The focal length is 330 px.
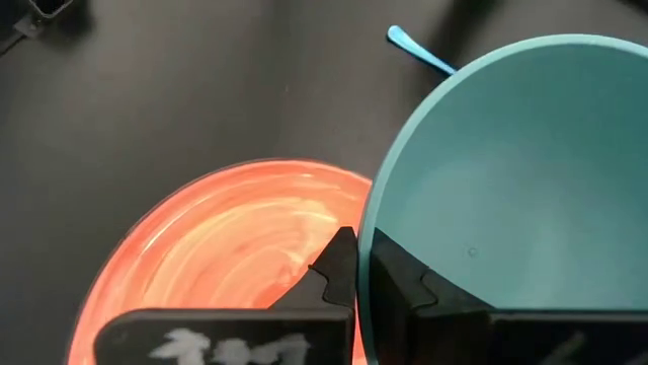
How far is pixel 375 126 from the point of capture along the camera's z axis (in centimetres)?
31.9

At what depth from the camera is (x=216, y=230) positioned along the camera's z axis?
24.8 cm

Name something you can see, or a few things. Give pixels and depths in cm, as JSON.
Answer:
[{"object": "bowl", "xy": [506, 193], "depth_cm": 13.5}]

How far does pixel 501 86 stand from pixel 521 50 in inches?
0.58

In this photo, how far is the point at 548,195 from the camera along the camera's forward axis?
136 millimetres

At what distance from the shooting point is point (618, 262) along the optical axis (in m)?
0.134

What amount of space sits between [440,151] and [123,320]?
0.112m

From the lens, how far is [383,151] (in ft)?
1.018

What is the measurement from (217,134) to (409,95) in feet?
0.638

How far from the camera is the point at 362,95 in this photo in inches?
12.95

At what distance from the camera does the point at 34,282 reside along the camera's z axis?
0.232 meters

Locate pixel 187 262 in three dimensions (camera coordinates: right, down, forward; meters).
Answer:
(-0.100, 0.057, 0.237)

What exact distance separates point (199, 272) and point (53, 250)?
0.367 feet

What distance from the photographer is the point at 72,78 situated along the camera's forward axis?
292mm

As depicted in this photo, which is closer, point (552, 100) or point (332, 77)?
point (552, 100)

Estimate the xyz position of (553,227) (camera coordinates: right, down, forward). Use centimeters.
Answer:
(9.7, 1.9, 13.8)

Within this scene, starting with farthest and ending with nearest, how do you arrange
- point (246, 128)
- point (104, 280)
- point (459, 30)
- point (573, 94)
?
point (459, 30) → point (246, 128) → point (104, 280) → point (573, 94)

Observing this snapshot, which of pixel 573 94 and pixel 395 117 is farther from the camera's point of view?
pixel 395 117
